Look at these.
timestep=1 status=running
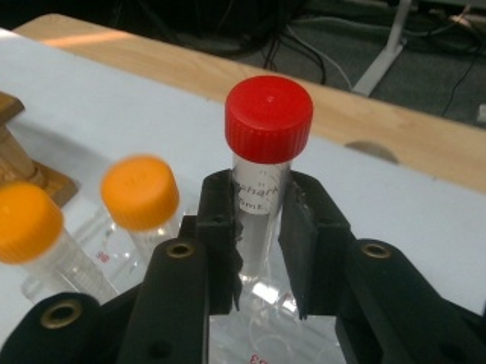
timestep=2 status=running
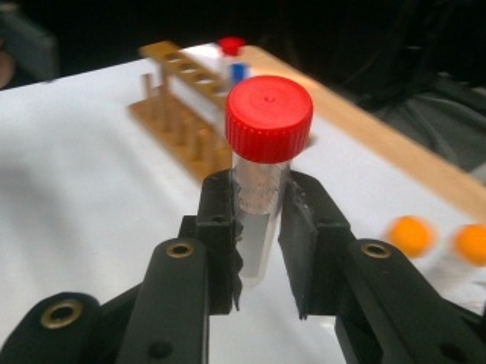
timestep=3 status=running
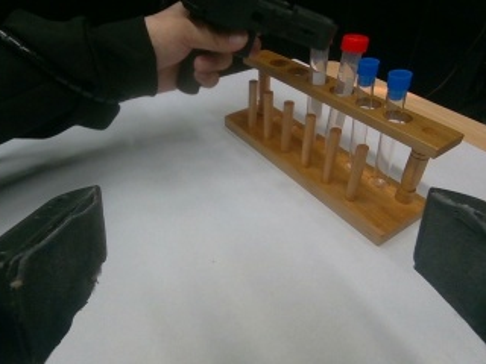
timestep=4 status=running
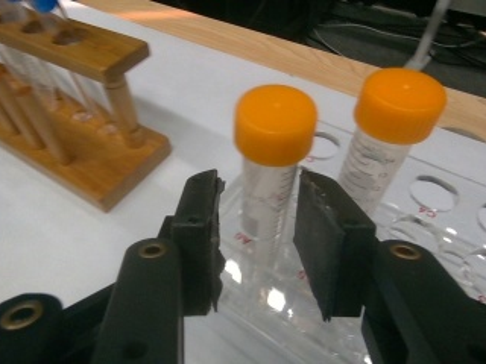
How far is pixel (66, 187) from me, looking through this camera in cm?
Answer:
21.9
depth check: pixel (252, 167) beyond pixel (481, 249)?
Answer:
no
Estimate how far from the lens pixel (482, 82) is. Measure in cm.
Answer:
141.5
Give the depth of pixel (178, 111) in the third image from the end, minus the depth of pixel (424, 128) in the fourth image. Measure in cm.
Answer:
25.7
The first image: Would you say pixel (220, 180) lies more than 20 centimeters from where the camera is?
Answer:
no
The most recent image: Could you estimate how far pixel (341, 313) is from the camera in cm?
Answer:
8.0
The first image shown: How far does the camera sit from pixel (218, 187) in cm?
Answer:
8.6
